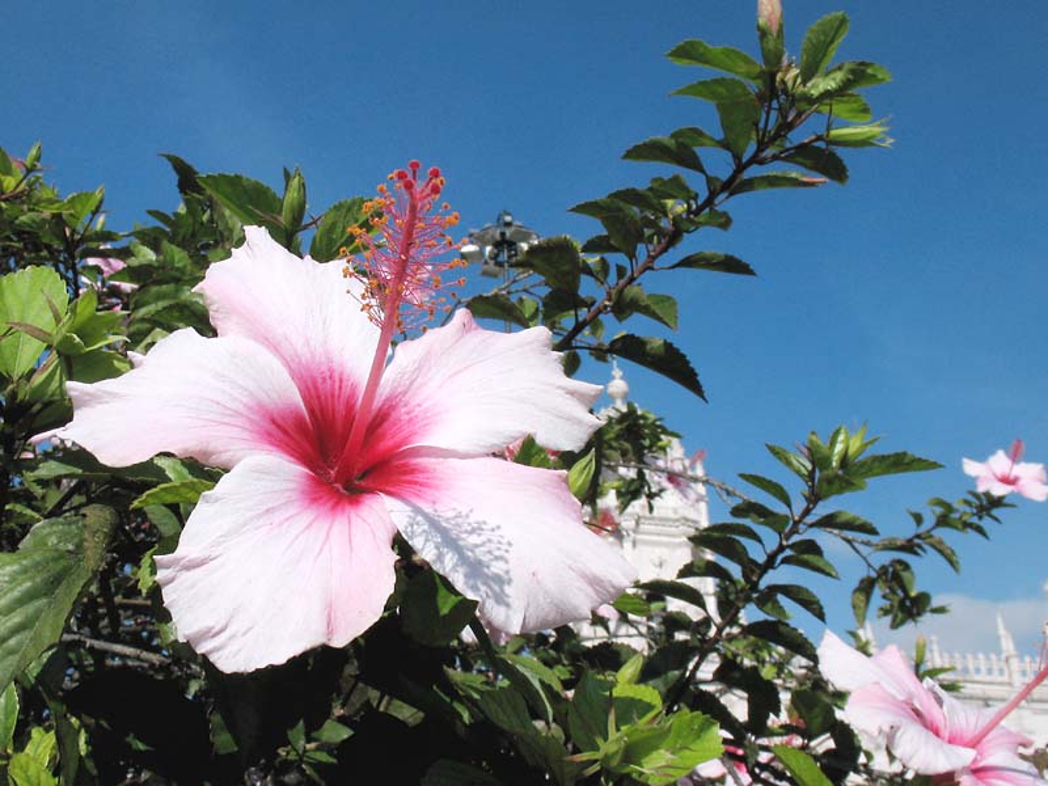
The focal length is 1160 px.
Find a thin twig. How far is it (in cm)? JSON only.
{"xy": [688, 478], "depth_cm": 49.3}
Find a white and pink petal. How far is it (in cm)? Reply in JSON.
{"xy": [193, 406], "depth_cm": 27.0}
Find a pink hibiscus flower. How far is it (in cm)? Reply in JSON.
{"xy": [353, 456], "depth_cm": 29.5}
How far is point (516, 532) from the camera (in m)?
0.27
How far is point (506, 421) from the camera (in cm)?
28.9
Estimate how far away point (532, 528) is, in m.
0.27
